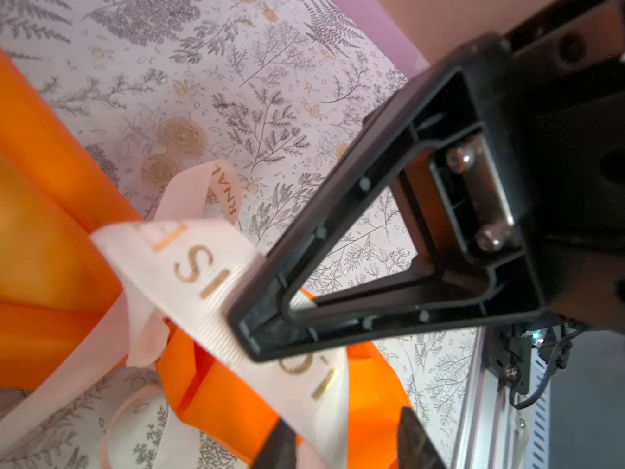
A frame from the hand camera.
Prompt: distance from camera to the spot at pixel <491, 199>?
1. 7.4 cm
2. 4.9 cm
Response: 1

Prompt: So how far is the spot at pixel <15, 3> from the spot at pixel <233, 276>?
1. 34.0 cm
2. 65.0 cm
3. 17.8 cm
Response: 1

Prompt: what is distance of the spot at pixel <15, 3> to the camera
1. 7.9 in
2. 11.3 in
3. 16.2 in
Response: 2

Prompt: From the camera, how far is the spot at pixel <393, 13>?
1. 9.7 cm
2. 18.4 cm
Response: 1

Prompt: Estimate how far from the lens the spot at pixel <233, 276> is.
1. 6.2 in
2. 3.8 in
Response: 2

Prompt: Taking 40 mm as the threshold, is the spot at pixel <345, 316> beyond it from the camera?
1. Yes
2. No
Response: 1

